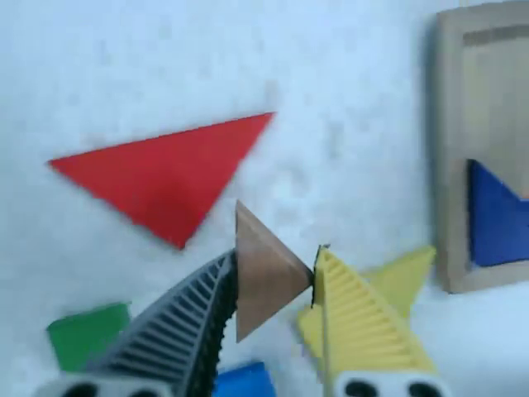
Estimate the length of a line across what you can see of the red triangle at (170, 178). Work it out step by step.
Actual span: about 5.0 cm
Edge pixels: (161, 136), (184, 244)
Span in the image = sqrt((184 - 161)^2 + (244 - 136)^2) = 110 px
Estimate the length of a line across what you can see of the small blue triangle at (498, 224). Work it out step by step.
Actual span: about 3.9 cm
Edge pixels: (498, 179), (498, 264)
Span in the image = 264 - 179 = 85 px
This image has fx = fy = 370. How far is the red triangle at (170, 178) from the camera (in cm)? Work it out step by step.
Distance from the camera = focal length * actual span / span in the image = 370 * 5.0 / 110 = 16.8 cm
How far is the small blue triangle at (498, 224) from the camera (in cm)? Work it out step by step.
Distance from the camera = focal length * actual span / span in the image = 370 * 3.9 / 85 = 17.0 cm
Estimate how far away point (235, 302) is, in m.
0.12
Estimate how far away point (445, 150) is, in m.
0.17
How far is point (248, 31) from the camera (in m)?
0.16
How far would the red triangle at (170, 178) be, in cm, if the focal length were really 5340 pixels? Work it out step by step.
Distance from the camera = focal length * actual span / span in the image = 5340 * 5.0 / 110 = 242.7 cm
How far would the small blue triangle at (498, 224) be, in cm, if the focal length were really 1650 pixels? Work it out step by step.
Distance from the camera = focal length * actual span / span in the image = 1650 * 3.9 / 85 = 75.7 cm
